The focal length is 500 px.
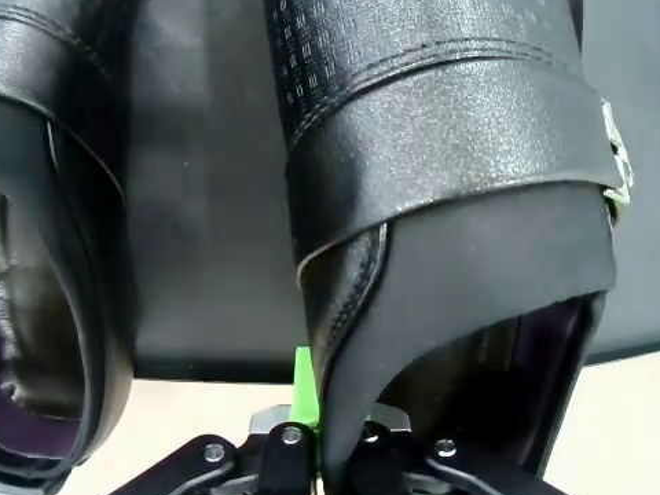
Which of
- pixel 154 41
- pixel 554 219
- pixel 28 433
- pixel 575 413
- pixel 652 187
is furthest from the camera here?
pixel 575 413

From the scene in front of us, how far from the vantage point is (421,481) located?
9.7cm

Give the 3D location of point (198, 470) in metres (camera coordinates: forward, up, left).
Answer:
(0.095, -0.047, 0.027)

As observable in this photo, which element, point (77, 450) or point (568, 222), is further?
point (77, 450)

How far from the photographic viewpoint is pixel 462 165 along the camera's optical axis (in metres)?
0.079

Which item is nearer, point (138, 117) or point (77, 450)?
point (77, 450)

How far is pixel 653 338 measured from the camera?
0.260 metres

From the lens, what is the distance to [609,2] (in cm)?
18.1

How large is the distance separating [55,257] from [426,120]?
0.085 meters

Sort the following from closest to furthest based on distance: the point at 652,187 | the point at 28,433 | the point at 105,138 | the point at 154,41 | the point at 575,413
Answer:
the point at 105,138
the point at 28,433
the point at 154,41
the point at 652,187
the point at 575,413

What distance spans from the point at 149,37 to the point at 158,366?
0.464 feet

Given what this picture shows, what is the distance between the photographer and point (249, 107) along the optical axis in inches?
7.14

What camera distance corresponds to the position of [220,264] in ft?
0.660

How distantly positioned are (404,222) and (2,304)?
0.506 feet

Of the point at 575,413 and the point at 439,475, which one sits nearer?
the point at 439,475

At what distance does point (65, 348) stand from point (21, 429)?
0.117ft

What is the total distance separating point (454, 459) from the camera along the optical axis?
0.322 ft

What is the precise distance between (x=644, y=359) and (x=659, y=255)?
0.142 metres

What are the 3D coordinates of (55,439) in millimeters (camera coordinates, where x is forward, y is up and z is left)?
(142, -66, 93)

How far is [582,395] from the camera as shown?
0.326 meters

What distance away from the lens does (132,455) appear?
27.9cm

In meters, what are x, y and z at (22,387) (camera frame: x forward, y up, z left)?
(0.161, -0.054, 0.118)

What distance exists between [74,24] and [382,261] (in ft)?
0.309
